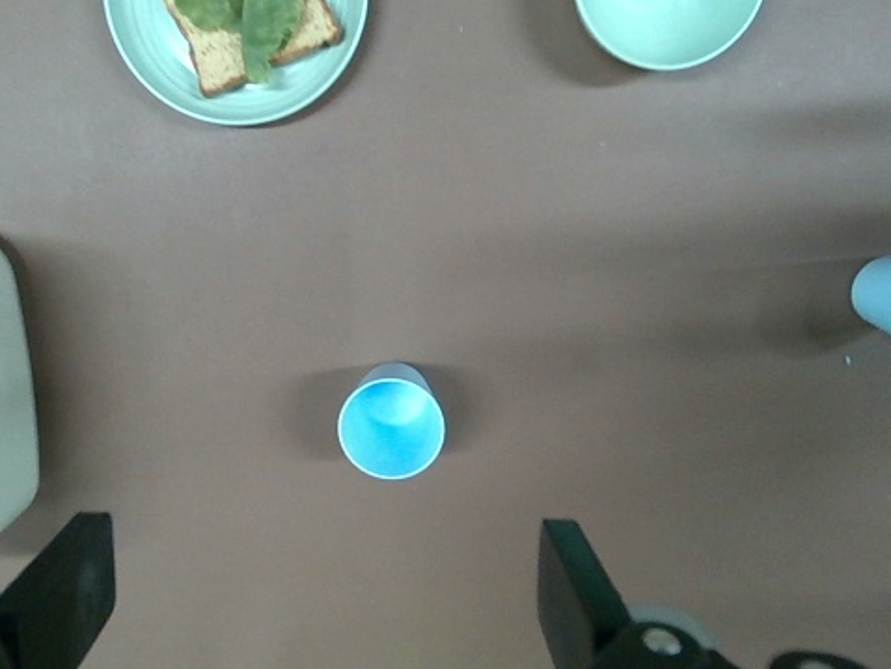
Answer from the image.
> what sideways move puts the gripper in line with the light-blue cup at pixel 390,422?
Right: 24 mm
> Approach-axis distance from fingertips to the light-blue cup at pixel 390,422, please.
417 mm
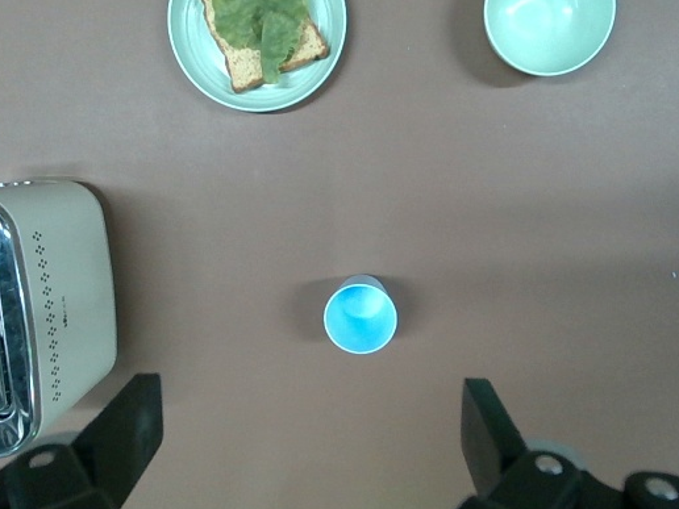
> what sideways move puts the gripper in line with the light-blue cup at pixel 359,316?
Right: 27 mm
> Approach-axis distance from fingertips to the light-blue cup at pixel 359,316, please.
430 mm
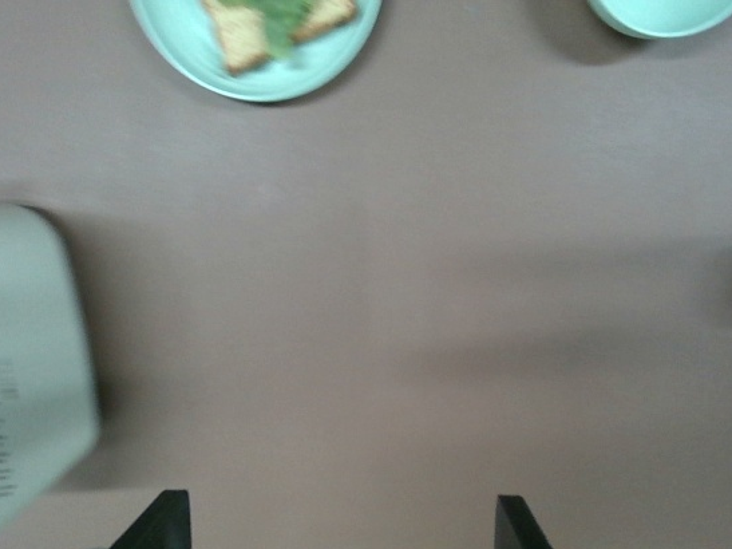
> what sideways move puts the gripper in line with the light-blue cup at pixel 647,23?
Right: 223 mm
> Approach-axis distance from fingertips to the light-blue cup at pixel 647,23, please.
267 mm
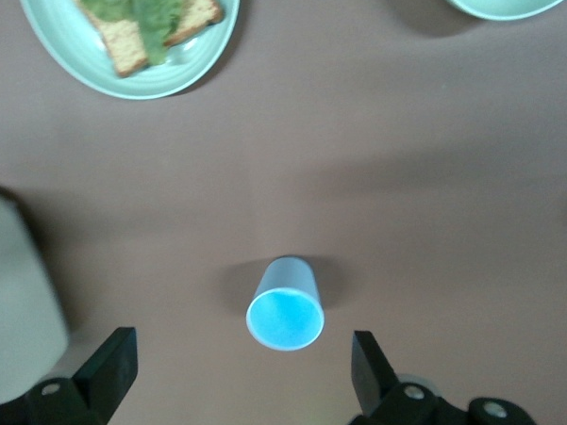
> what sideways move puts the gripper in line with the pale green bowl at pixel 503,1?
Right: 205 mm
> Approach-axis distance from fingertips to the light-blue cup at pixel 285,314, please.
249 mm
